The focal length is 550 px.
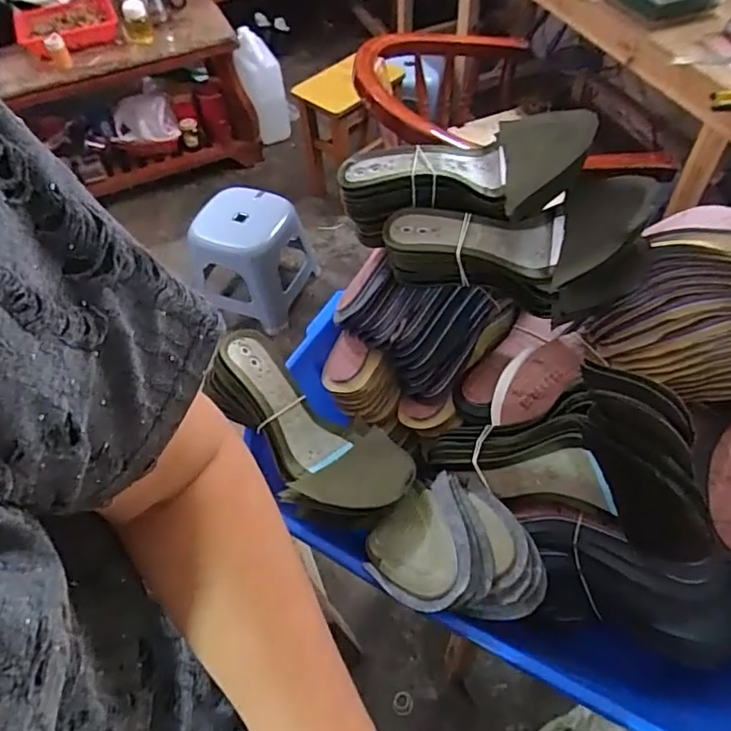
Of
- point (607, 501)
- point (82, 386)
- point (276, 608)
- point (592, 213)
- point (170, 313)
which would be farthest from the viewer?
point (592, 213)

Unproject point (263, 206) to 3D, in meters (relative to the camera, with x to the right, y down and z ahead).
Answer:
(-0.297, -0.465, 1.605)

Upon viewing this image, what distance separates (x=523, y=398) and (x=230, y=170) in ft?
6.325

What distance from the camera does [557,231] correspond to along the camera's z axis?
0.556 metres

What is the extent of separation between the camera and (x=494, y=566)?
19.39 inches

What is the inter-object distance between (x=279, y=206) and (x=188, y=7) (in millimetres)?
889

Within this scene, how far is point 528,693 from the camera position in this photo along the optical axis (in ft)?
3.573

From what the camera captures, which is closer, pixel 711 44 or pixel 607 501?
pixel 607 501

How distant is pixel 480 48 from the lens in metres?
1.459

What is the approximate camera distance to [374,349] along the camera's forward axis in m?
0.651

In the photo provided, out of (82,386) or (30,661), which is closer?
(30,661)

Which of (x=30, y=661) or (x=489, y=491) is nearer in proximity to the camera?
(x=30, y=661)

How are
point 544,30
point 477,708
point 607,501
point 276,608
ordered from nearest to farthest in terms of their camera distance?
point 276,608, point 607,501, point 477,708, point 544,30

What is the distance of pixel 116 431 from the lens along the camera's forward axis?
0.708ft

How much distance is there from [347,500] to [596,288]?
0.317 m

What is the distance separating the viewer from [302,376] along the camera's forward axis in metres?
0.697

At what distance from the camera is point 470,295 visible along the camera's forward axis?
0.644 metres

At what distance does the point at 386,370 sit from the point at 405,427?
74mm

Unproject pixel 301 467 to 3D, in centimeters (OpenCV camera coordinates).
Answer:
(-6.4, 10.3, 55.0)

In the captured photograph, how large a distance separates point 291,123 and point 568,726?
2238 mm

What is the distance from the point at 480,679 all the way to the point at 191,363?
3.670 ft

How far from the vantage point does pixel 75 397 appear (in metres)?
0.188

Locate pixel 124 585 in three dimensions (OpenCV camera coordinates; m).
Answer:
(-0.134, 0.122, 0.304)
